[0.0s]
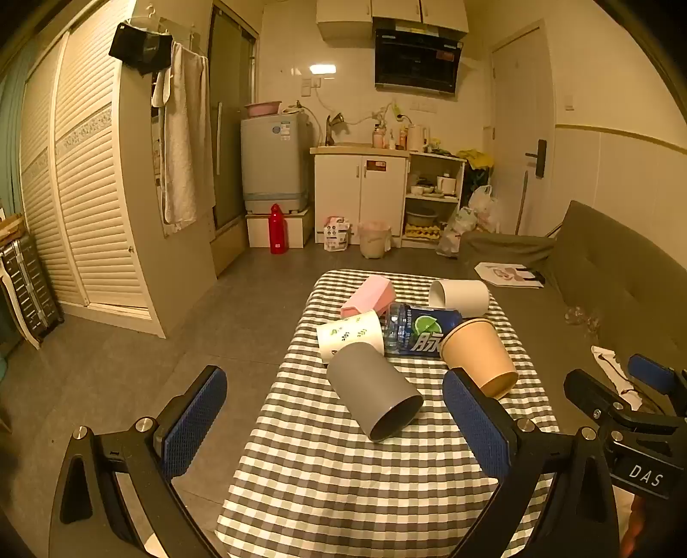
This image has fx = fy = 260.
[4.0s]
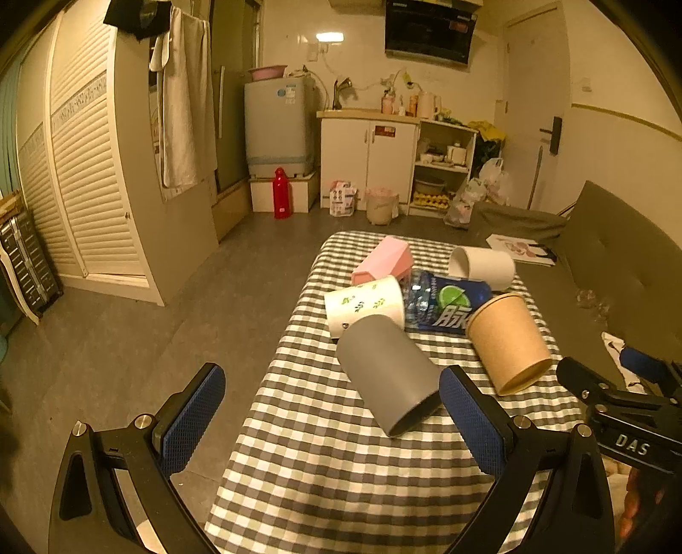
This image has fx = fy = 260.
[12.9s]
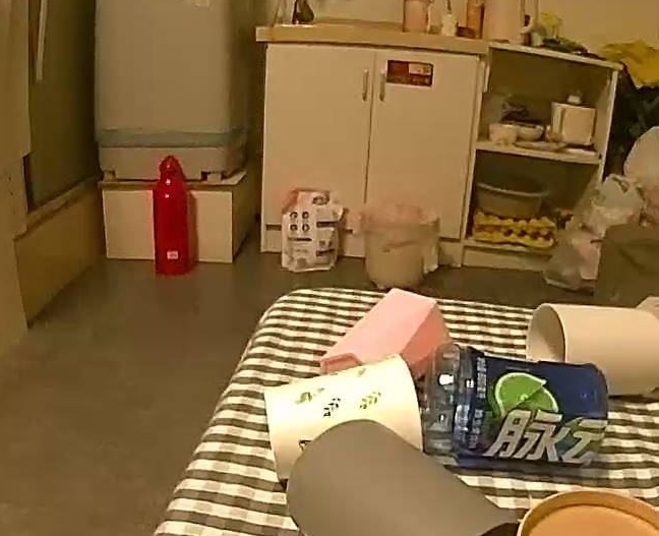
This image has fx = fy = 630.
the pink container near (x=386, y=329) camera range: 43.1 centimeters.
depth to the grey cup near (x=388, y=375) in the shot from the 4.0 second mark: 19.8 centimeters.
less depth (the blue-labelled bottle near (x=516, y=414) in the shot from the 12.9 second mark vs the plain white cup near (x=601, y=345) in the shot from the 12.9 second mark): The blue-labelled bottle.
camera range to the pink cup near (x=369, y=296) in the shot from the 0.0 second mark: 42.0 centimeters.
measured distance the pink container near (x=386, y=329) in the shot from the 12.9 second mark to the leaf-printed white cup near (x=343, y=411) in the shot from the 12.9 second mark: 11.2 centimeters.
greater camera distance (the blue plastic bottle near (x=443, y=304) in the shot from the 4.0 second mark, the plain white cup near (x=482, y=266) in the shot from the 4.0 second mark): The plain white cup.
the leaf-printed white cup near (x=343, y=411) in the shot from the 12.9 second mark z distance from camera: 32.9 centimeters.
